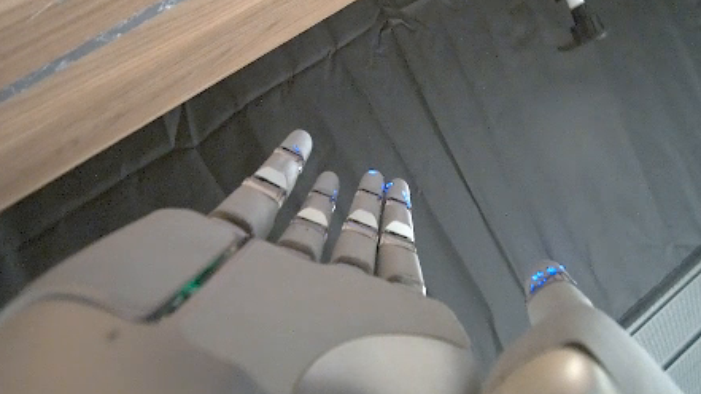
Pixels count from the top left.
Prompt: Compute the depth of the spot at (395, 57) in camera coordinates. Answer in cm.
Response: That's 63.5 cm.

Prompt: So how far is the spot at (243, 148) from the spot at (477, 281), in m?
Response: The distance is about 0.500 m.

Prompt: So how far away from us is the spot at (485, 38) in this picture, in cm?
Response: Depth: 65.5 cm.

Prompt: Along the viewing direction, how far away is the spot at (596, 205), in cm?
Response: That's 71.8 cm.

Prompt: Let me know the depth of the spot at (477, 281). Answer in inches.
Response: About 27.6 in from the camera.

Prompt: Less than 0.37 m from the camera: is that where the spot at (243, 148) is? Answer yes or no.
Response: No.

